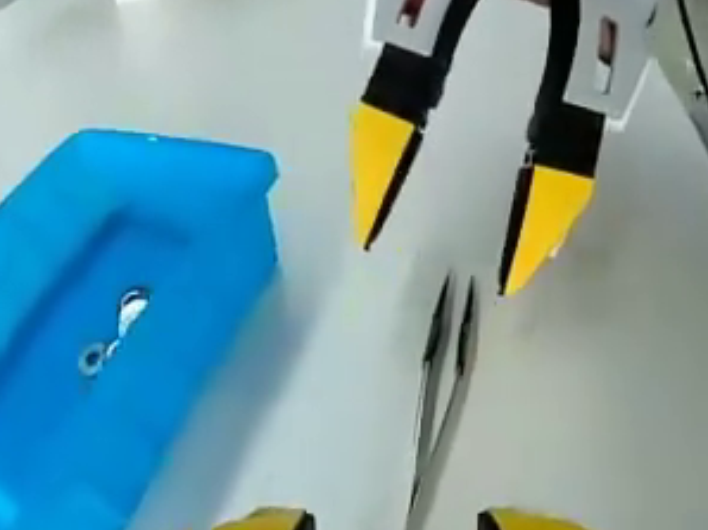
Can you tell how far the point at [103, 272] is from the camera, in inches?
8.8 inches.
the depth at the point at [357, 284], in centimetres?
21.1 centimetres.
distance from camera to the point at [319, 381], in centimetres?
18.0 centimetres.
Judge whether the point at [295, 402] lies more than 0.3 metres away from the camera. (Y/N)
N.
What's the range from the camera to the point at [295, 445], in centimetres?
16.3 centimetres.
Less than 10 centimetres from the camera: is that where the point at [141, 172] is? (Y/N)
N.
